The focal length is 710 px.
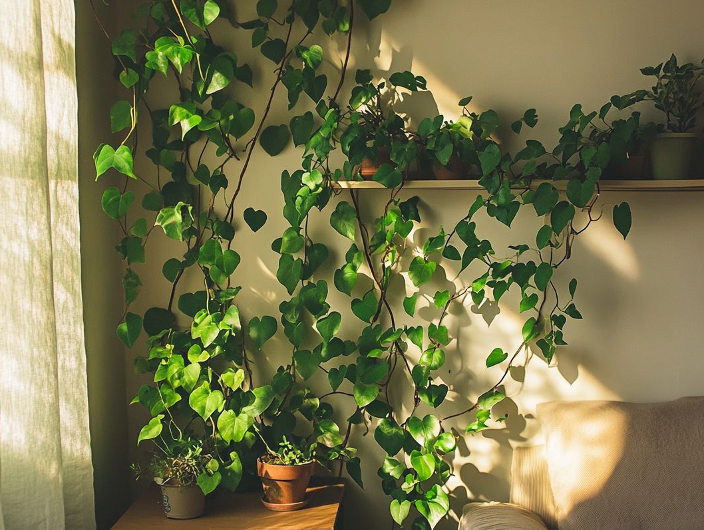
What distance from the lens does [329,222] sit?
239cm

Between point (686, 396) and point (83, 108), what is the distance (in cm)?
212

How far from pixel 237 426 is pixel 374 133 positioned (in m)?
0.99

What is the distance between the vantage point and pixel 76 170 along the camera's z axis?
1.97m

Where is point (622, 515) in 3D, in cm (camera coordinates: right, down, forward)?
(79, 73, 206)

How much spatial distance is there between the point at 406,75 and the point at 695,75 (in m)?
0.93

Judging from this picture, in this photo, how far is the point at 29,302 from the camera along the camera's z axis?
1742 millimetres

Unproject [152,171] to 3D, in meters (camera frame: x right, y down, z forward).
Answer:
(-0.67, -0.31, 2.41)

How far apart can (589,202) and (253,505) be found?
1.43 m

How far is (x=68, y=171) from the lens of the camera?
1.93 meters

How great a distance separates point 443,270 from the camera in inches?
93.0

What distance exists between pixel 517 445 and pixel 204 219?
1.27 metres

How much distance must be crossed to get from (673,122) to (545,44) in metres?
0.47

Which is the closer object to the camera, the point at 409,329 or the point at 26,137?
the point at 26,137

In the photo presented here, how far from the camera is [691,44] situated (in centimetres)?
228

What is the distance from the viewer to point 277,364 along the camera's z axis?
243cm

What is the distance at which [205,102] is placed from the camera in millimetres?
2400

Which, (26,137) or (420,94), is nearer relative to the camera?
(26,137)

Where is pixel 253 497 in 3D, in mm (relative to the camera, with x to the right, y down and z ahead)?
(-311, 734, 2243)

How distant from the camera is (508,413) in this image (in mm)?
2370
